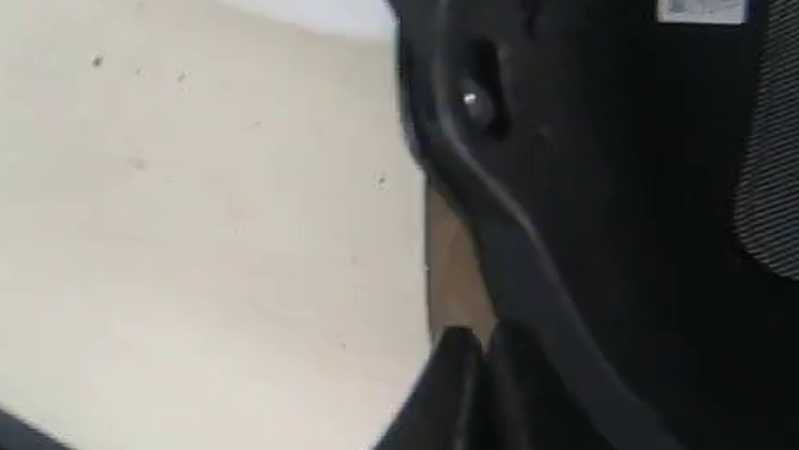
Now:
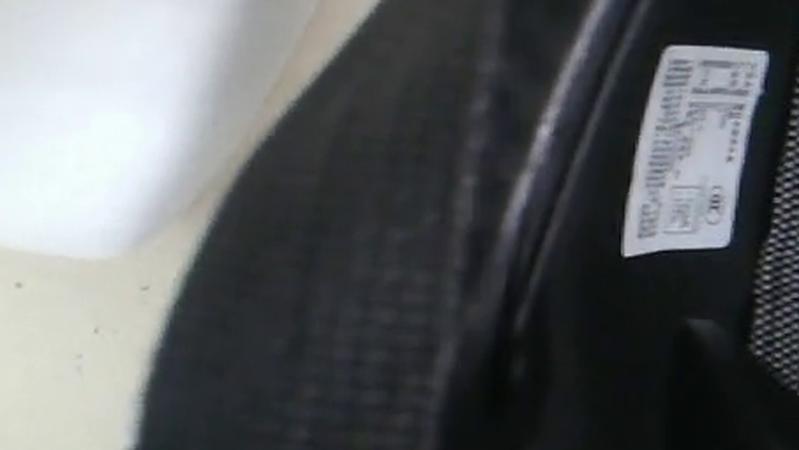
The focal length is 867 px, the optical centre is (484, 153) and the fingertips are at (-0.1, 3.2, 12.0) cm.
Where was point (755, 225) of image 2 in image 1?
[761, 9]
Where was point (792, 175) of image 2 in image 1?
out of view
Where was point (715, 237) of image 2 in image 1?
[732, 16]
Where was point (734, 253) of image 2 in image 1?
[748, 28]
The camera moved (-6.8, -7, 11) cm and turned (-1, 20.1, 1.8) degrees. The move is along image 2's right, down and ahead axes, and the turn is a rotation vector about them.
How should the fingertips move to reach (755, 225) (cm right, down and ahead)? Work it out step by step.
In image 1: (761, 9)
Lens distortion: small
Without the rotation = (761, 9) rotated by (1, -20.1, -1.8) degrees = (444, -3)
Disparity in x = 444 - 755 = -311 px
Pixels from centre = 444 - 484 = -40 px
Depth = (focal length * move right - pixels from centre * move ahead) / disparity = (867 * (-6.8) - (-40) * 11) / (-311) = (-5895.6 - (-440)) / (-311) = -5455.6 / (-311) = 17.5 cm
Right of the camera = (x - centre x) * depth / focal length = (755 - 484) * 17.5 / 867 = 5.5 cm
Down from the camera = (y - centre y) * depth / focal length = (225 - 153) * 17.5 / 867 = 1.5 cm
Offset = (right, down, depth) - fingertips = (5.5, 1.5, 17.5) - (-0.1, 3.2, 12.0) = (5.6, -1.7, 5.5) cm
Between the fingers? no
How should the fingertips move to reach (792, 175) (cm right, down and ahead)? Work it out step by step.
In image 1: out of view, so can't triangulate
Depth ≈ 17.5 cm
Right of the camera = (x - centre x) * depth / focal length = (792 - 484) * 17.5 / 867 = 6.2 cm
Down from the camera = (y - centre y) * depth / focal length = (175 - 153) * 17.5 / 867 = 0.4 cm
Offset = (right, down, depth) - fingertips = (6.2, 0.4, 17.5) - (-0.1, 3.2, 12.0) = (6.3, -2.8, 5.5) cm
Between the fingers? no
